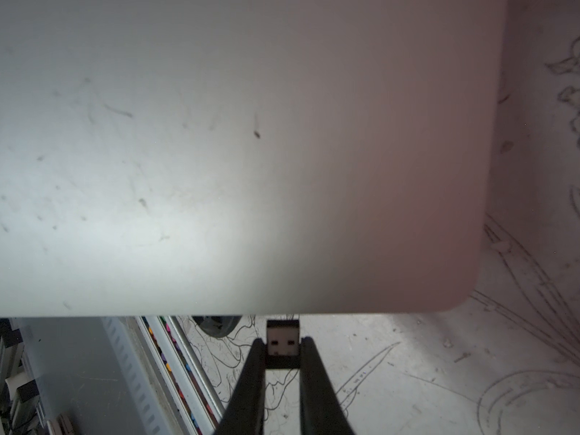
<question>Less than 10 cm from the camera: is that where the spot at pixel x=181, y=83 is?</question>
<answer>yes</answer>
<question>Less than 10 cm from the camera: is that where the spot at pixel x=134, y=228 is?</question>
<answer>yes</answer>
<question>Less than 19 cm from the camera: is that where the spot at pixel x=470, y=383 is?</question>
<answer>yes</answer>
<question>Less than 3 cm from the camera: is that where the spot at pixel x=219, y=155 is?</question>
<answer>no</answer>
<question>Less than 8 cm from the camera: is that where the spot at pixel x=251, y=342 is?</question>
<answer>no</answer>
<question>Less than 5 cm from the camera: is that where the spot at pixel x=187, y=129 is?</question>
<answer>no</answer>
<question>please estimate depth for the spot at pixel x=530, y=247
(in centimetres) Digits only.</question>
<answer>9.8</answer>
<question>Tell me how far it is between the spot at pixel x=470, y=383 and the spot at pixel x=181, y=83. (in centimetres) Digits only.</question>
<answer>15.7</answer>
